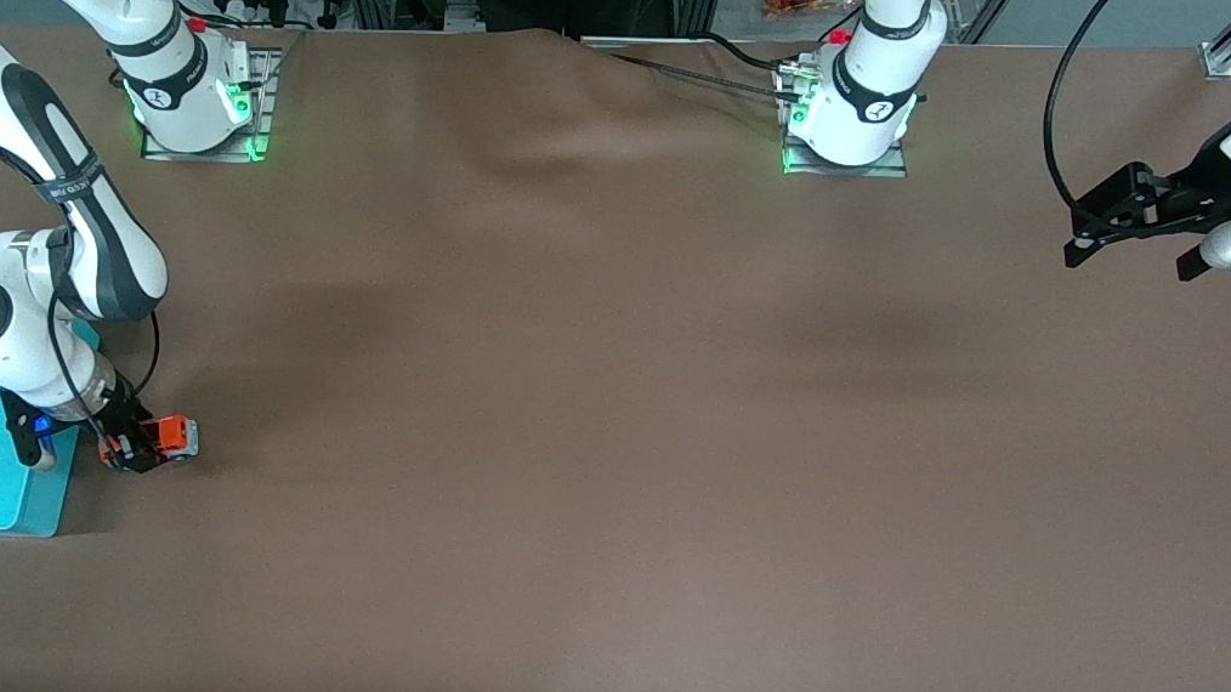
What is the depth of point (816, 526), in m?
1.062
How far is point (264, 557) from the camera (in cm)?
105.0
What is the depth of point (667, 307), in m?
1.169
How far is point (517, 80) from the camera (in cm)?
128.3
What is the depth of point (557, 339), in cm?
114.8
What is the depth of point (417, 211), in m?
1.219
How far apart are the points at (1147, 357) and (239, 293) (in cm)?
132.8
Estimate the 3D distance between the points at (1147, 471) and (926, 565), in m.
0.351
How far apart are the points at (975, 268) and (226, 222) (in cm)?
113.9
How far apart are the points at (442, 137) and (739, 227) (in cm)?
48.3
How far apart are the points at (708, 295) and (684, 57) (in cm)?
44.1
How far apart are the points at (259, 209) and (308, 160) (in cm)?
11.5
